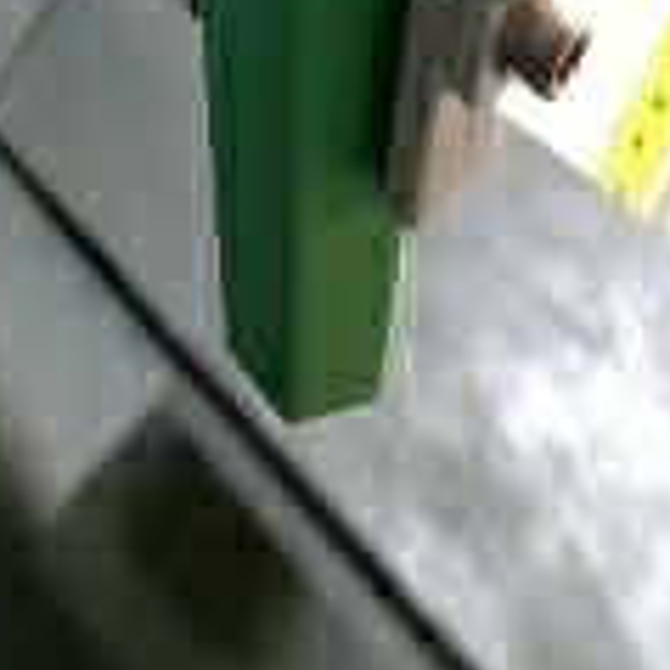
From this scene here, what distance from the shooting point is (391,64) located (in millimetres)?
129

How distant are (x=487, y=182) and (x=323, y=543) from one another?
16.6 centimetres

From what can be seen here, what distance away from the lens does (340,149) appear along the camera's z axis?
0.138 metres

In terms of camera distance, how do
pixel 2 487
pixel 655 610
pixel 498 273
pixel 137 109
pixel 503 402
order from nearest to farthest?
1. pixel 2 487
2. pixel 655 610
3. pixel 503 402
4. pixel 498 273
5. pixel 137 109

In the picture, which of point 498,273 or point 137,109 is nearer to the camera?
point 498,273

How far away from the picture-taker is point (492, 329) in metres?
0.378

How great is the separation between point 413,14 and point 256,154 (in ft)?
0.129

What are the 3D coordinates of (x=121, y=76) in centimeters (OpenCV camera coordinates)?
(-11.3, -10.3, 45.3)

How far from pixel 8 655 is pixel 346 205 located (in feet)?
0.254

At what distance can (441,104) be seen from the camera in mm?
121

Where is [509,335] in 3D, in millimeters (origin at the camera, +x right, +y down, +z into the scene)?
(72, -1, 377)

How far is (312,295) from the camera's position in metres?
0.161

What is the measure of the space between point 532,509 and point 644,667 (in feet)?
0.176

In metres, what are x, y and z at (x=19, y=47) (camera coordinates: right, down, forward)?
(-0.172, -0.118, 0.463)

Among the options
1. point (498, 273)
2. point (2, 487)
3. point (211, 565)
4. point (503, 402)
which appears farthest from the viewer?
point (498, 273)

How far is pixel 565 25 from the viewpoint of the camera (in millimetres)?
111

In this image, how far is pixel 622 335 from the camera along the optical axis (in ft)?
1.251

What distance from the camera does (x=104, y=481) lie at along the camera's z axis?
0.203 m

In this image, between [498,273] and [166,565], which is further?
[498,273]

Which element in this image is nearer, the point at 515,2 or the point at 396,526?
the point at 515,2

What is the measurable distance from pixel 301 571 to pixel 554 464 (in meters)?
0.178

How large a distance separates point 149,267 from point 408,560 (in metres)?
0.150

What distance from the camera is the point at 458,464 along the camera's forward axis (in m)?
0.343
